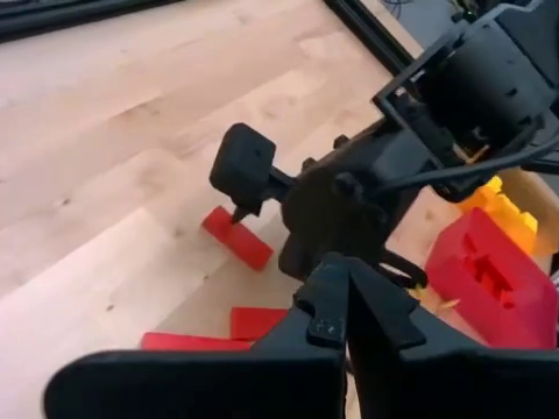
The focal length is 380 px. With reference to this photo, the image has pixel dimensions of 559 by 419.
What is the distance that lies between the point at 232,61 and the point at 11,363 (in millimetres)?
416

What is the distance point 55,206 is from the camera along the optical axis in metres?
0.339

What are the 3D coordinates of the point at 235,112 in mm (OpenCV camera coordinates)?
(-54, -123, 484)

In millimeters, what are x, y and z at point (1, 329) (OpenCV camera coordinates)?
(-200, 87, 286)

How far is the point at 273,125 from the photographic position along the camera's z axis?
0.504 metres

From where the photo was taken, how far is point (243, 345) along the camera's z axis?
13.75 inches

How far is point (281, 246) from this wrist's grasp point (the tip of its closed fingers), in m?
0.317

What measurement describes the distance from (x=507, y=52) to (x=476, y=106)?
0.032 meters

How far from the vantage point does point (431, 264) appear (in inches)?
19.68

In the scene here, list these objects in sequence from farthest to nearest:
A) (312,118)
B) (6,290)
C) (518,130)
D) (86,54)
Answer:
(312,118)
(86,54)
(6,290)
(518,130)

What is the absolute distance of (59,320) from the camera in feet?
0.993

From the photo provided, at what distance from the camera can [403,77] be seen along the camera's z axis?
21.9 centimetres

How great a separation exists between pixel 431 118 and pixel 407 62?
0.563 metres

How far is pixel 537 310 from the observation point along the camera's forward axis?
1.640ft

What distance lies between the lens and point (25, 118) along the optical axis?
36.2 cm

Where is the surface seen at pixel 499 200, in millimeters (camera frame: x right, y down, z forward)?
(350, -14, 573)

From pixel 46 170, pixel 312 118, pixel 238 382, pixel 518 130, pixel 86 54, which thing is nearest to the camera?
pixel 238 382

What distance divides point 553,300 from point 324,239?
1.542 ft

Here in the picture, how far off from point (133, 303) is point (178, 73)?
0.281m

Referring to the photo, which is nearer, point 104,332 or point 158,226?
point 104,332

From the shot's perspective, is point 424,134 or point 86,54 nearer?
point 424,134

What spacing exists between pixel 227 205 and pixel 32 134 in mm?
189

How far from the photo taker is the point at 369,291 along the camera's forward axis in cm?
8.0

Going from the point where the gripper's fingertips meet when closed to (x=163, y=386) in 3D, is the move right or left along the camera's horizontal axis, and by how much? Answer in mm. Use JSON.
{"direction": "left", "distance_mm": 30}

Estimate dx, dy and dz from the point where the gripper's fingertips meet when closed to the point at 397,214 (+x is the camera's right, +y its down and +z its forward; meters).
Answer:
(0.047, -0.017, 0.098)

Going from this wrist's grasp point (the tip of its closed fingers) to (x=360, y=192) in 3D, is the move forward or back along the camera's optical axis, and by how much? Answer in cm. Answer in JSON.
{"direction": "forward", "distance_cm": 9.0}

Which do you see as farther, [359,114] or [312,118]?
[359,114]
